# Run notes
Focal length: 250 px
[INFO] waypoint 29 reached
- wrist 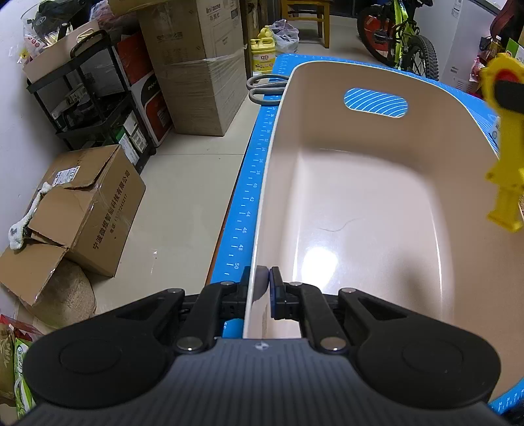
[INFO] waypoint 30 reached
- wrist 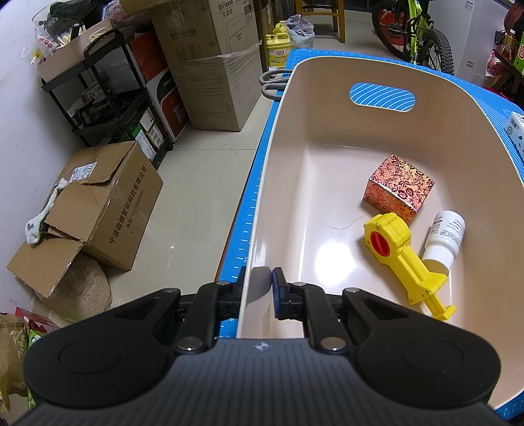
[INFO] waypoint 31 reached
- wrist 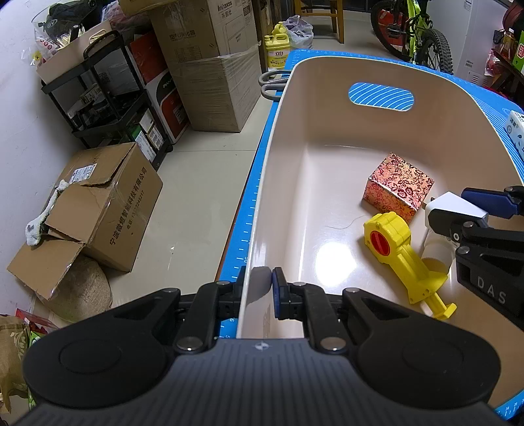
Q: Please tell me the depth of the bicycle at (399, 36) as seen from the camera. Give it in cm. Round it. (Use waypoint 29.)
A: The distance between the lens and the bicycle at (399, 36) is 78cm.
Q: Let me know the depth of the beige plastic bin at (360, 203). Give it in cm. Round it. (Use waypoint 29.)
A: The camera is separated from the beige plastic bin at (360, 203) by 26cm.
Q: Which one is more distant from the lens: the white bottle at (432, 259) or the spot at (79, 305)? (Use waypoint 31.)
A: Between the white bottle at (432, 259) and the spot at (79, 305), the greater distance from the camera belongs to the spot at (79, 305).
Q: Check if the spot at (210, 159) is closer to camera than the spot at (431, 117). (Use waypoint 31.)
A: no
